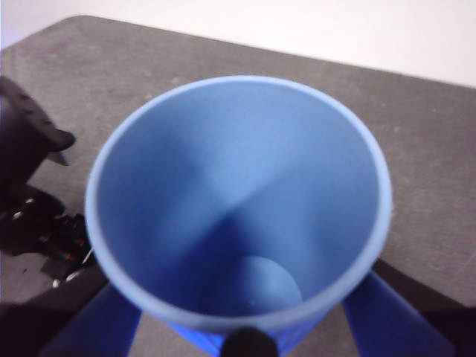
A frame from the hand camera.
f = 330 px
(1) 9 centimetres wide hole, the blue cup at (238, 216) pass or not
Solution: yes
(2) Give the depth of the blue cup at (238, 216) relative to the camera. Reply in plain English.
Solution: 14.8 centimetres from the camera.
